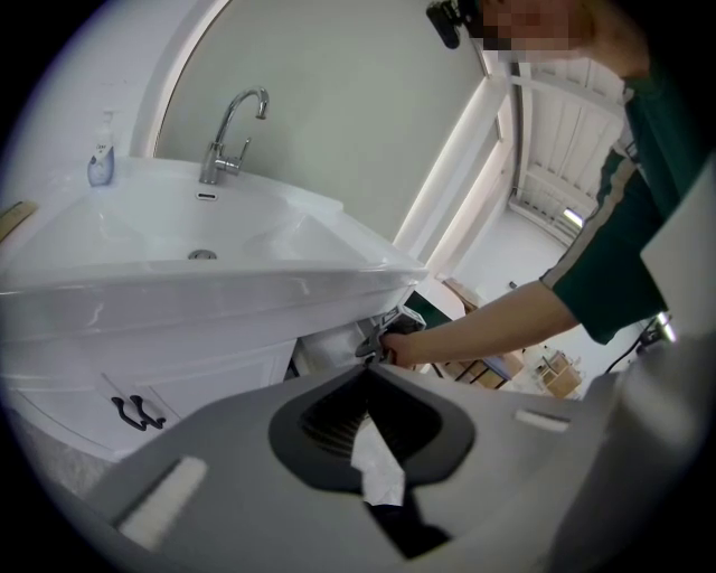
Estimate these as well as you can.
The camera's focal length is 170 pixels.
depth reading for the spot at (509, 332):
8.2 in
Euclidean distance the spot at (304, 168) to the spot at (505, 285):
184.4 in
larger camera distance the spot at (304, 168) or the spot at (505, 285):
the spot at (505, 285)
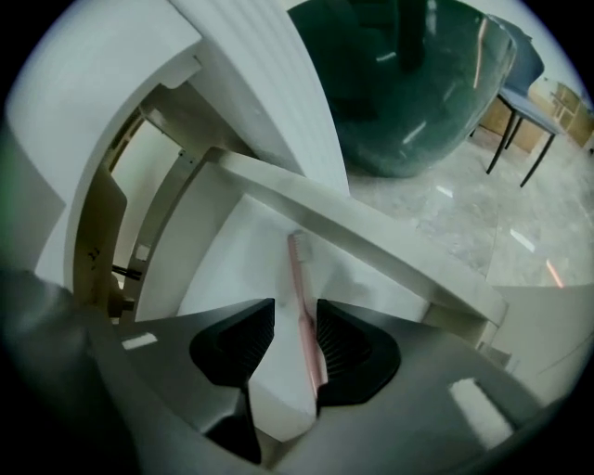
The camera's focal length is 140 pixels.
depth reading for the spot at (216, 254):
5.5 in
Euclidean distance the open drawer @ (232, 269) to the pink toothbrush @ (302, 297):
3.0 in
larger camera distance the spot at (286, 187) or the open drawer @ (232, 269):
the open drawer @ (232, 269)
